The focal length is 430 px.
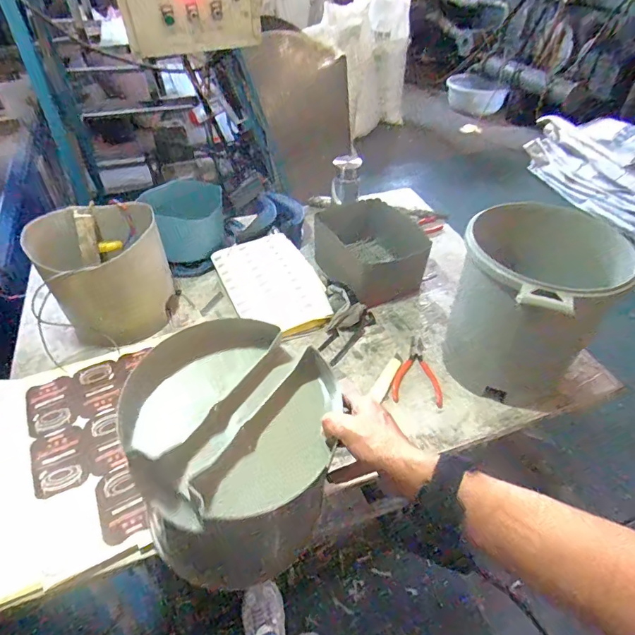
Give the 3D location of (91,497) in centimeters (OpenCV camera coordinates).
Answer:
(-32.0, 25.4, 61.3)

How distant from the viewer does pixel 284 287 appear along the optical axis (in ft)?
3.106

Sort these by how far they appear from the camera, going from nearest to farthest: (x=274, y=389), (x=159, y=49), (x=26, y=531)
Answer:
1. (x=274, y=389)
2. (x=26, y=531)
3. (x=159, y=49)

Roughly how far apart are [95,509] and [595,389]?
2.796 feet

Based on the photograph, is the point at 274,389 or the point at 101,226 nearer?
the point at 274,389

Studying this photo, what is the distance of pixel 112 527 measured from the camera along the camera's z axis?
586 millimetres

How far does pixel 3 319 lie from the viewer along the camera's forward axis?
1038mm

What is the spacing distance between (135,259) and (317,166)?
4.831 ft

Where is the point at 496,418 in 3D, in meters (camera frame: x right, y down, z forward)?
(0.301, 0.169, 0.730)

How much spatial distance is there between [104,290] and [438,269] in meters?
0.743

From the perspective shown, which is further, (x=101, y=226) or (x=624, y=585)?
(x=101, y=226)

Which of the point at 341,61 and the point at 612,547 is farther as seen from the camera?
the point at 341,61

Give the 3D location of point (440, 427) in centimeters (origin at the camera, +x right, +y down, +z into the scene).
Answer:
(20.3, 18.2, 71.4)

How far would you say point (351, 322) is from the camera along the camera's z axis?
2.891ft

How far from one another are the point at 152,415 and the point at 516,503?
33.5cm

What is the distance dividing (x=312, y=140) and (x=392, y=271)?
1.331 metres

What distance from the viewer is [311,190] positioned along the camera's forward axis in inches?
85.85

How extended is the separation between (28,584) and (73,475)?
0.465 feet

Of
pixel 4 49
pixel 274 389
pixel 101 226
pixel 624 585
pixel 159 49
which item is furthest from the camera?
pixel 4 49

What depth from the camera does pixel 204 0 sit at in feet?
4.317

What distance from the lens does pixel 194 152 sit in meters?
2.242

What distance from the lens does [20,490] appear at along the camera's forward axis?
0.617 meters

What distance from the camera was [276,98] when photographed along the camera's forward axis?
1899mm
